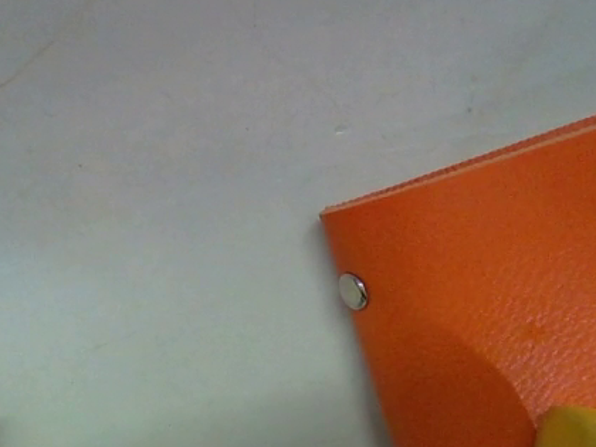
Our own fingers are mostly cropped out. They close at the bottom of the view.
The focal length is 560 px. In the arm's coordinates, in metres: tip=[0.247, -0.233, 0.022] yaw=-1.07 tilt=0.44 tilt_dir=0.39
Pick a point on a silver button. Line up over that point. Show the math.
Silver button: at (354, 294)
Spot straight below the gripper: (253, 421)
Gap right in the image ~ 0.017 m
Gap up in the image ~ 0.024 m
Image right, in the arm's axes = (cos(yaw), sin(yaw)) = (cos(-1.07), sin(-1.07)) = (0.480, -0.877)
Image up, in the arm's axes = (-sin(yaw), cos(yaw)) = (0.877, 0.480)
Move = gap right * image right + gap up * image up = 0.017 * (0.480, -0.877) + 0.024 * (0.877, 0.480) = (0.029, -0.003) m
Goal = tip + move = (0.247, -0.233) + (0.029, -0.003) = (0.276, -0.236) m
Distance to move = sqrt(0.029**2 + (-0.003)**2) = 0.029 m
Lined up before the move (within 0.02 m)? 0.029 >= 0.02, so no
